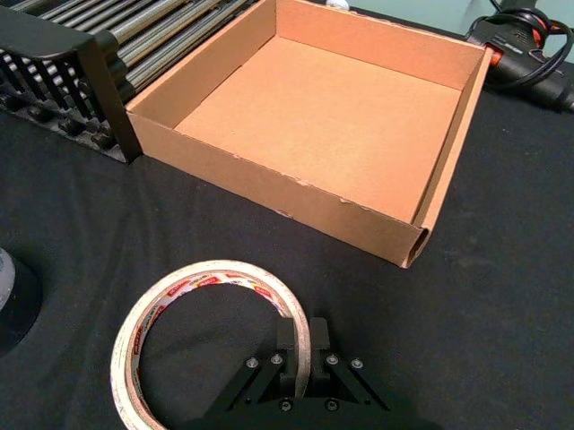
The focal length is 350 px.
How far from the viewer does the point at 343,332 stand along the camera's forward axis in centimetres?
18.2

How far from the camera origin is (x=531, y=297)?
0.195 metres

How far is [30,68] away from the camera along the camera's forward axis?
272 millimetres

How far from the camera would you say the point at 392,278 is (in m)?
0.201

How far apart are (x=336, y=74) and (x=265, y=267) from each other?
0.203 meters

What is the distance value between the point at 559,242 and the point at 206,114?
261mm

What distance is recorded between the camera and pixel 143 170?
0.246 metres

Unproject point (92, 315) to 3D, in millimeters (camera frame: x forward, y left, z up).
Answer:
(185, 104, -50)

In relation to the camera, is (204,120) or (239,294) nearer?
(239,294)

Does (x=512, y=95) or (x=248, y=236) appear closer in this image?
(x=248, y=236)

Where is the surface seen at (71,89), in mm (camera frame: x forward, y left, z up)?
(226, 141, 85)

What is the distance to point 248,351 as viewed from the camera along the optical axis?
176 millimetres

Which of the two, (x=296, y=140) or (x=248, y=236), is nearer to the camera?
(x=248, y=236)

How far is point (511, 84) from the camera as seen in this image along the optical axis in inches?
11.46

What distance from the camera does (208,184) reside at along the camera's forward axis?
24.0 cm

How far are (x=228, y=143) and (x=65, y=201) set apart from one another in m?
0.115

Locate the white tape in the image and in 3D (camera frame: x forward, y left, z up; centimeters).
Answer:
(178, 300), at (19.1, 6.0, -4.3)

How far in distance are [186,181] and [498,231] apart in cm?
20.6
